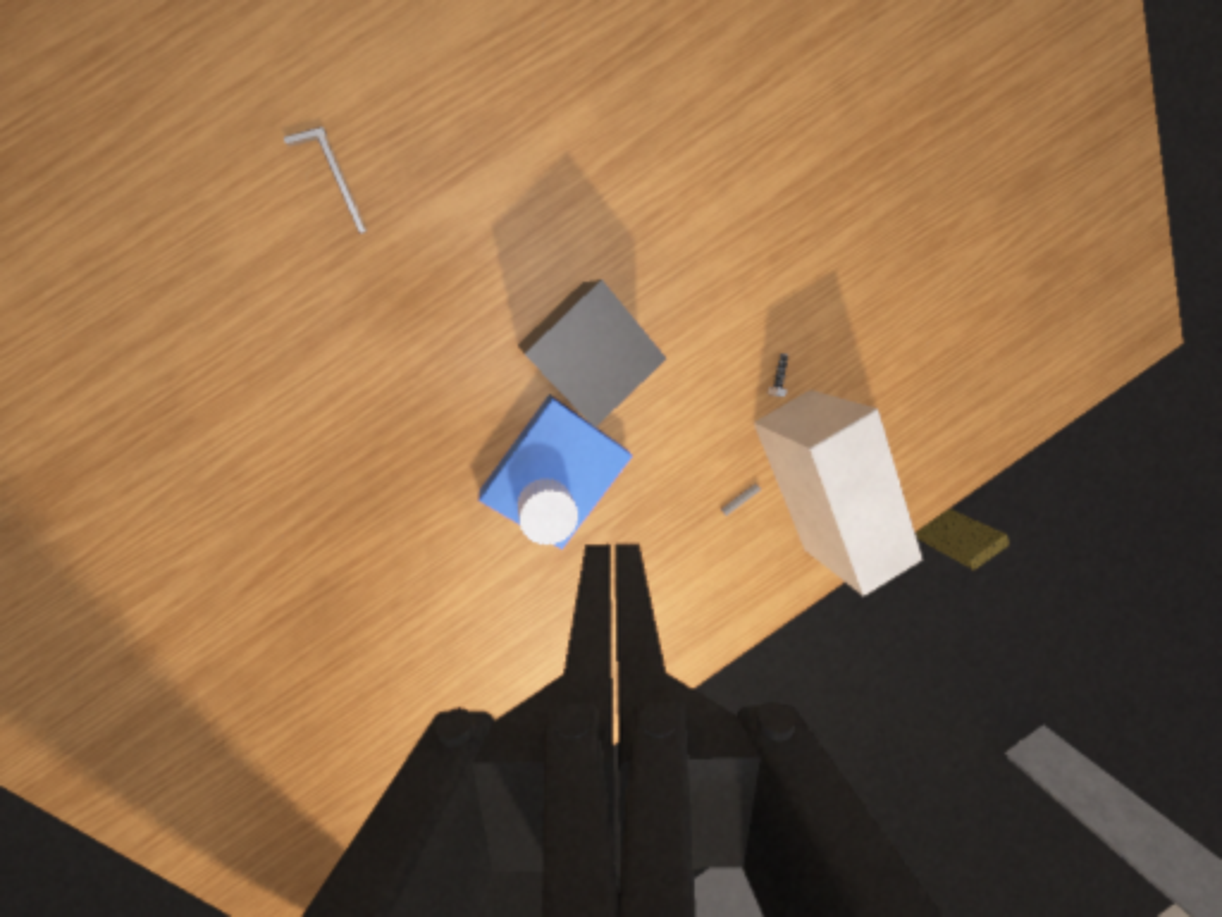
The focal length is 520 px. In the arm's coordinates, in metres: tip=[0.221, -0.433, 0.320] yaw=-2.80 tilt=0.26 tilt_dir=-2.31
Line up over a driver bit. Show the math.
Driver bit: pixel (741, 500)
Going straight down, the gripper lands at: (523, 392)
Offset right in the image ≈ 0.161 m
Offset up in the image ≈ -0.092 m
Image right, in the arm's axes = (cos(yaw), sin(yaw)) = (cos(-2.80), sin(-2.80)) = (-0.942, -0.335)
Image up, in the arm's axes = (-sin(yaw), cos(yaw)) = (0.335, -0.942)
Move = offset right · image right + offset up · image up = 0.161 · (-0.942, -0.335) + (-0.092) · (0.335, -0.942) = (-0.182, 0.033) m
Goal = tip + move = (0.221, -0.433) + (-0.182, 0.033) = (0.039, -0.400) m
Length of the move = √((-0.182)² + 0.033²) = 0.185 m
Lined up before moving (within 0.02 m)? 0.185 ≥ 0.02, so no
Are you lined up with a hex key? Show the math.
Hex key: pixel (332, 165)
Going straight down, the gripper lands at: (523, 392)
Offset right in the image ≈ -0.094 m
Offset up in the image ≈ 0.130 m
Image right, in the arm's axes = (cos(yaw), sin(yaw)) = (cos(-2.80), sin(-2.80)) = (-0.942, -0.335)
Image up, in the arm's axes = (-sin(yaw), cos(yaw)) = (0.335, -0.942)
Move = offset right · image right + offset up · image up = -0.094 · (-0.942, -0.335) + 0.130 · (0.335, -0.942) = (0.132, -0.091) m
Goal = tip + move = (0.221, -0.433) + (0.132, -0.091) = (0.353, -0.524) m
Length of the move = √(0.132² + (-0.091)²) = 0.160 m
Lined up (within 0.02 m)? 0.160 ≥ 0.02, so no
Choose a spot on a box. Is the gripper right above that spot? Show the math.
Box: pixel (557, 459)
Going straight down, the gripper lands at: (523, 392)
Offset right in the image ≈ 0.018 m
Offset up in the image ≈ -0.042 m
Image right, in the arm's axes = (cos(yaw), sin(yaw)) = (cos(-2.80), sin(-2.80)) = (-0.942, -0.335)
Image up, in the arm's axes = (-sin(yaw), cos(yaw)) = (0.335, -0.942)
Move = offset right · image right + offset up · image up = 0.018 · (-0.942, -0.335) + (-0.042) · (0.335, -0.942) = (-0.031, 0.034) m
Goal = tip + move = (0.221, -0.433) + (-0.031, 0.034) = (0.190, -0.399) m
Length of the move = √((-0.031)² + 0.034²) = 0.046 m
Lined up (within 0.02 m)? 0.046 ≥ 0.02, so no
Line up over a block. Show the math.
Block: pixel (593, 349)
Going straight down, the gripper lands at: (523, 392)
Offset right in the image ≈ 0.036 m
Offset up in the image ≈ 0.032 m
Image right, in the arm's axes = (cos(yaw), sin(yaw)) = (cos(-2.80), sin(-2.80)) = (-0.942, -0.335)
Image up, in the arm's axes = (-sin(yaw), cos(yaw)) = (0.335, -0.942)
Move = offset right · image right + offset up · image up = 0.036 · (-0.942, -0.335) + 0.032 · (0.335, -0.942) = (-0.023, -0.042) m
Goal = tip + move = (0.221, -0.433) + (-0.023, -0.042) = (0.198, -0.475) m
Length of the move = √((-0.023)² + (-0.042)²) = 0.048 m
Lined up before moving (within 0.02 m)? 0.048 ≥ 0.02, so no
